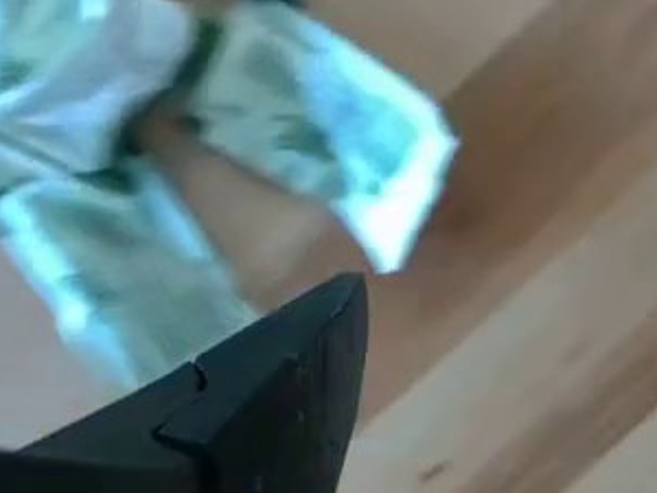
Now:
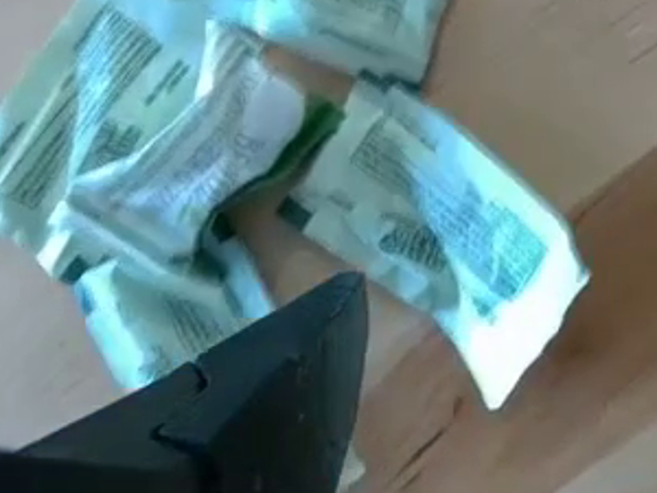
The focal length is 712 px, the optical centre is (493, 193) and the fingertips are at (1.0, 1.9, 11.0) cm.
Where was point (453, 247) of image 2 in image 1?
[338, 138]
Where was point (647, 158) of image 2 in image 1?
[507, 46]
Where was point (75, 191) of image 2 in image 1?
out of view
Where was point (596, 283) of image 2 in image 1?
[471, 160]
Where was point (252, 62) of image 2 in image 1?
out of view
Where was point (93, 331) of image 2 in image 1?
[12, 255]
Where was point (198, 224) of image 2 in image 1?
[103, 139]
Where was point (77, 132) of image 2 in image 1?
out of view
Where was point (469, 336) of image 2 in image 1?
[363, 215]
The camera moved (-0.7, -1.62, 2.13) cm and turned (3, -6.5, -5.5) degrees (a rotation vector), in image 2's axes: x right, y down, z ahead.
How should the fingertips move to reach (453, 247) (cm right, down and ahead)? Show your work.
Same point in image 1: (338, 138)
Lens distortion: small
Without the rotation = (338, 138) rotated by (-3, 6.5, 5.5) degrees = (425, 166)
Parallax in y = 166 - 247 = -81 px
Pixels from centre = 166 - 193 = -27 px
Depth = (focal length * move down - pixels from centre * move ahead) / parallax = (712 * (-1.62) - (-27) * 2.13) / (-81) = (-1153.44 - (-57.51)) / (-81) = -1095.93 / (-81) = 13.5 cm
Right of the camera = (x - centre x) * depth / focal length = (453 - 493) * 13.5 / 712 = -0.8 cm
Down from the camera = (y - centre y) * depth / focal length = (247 - 193) * 13.5 / 712 = 1.0 cm
From the fingertips = (right, down, depth) - fingertips = (-0.8, 1.0, 13.5) - (1.0, 1.9, 11.0) = (-1.8, -0.9, 2.5) cm
Is that point where the fingertips would close? no
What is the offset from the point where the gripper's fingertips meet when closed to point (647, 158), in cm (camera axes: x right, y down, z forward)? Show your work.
Same point in image 1: (507, 46)
Lens distortion: small
Without the rotation = (507, 46) rotated by (-3, 6.5, 5.5) degrees = (600, 89)
Parallax in y = 89 - 158 = -69 px
Pixels from centre = 89 - 193 = -104 px
Depth = (focal length * move down - pixels from centre * move ahead) / parallax = (712 * (-1.62) - (-104) * 2.13) / (-69) = (-1153.44 - (-221.52)) / (-69) = -931.92 / (-69) = 13.5 cm
Right of the camera = (x - centre x) * depth / focal length = (647 - 493) * 13.5 / 712 = 2.9 cm
Down from the camera = (y - centre y) * depth / focal length = (158 - 193) * 13.5 / 712 = -0.7 cm
From the fingertips = (right, down, depth) - fingertips = (2.9, -0.7, 13.5) - (1.0, 1.9, 11.0) = (1.9, -2.6, 2.5) cm
Is that point where the fingertips would close? no
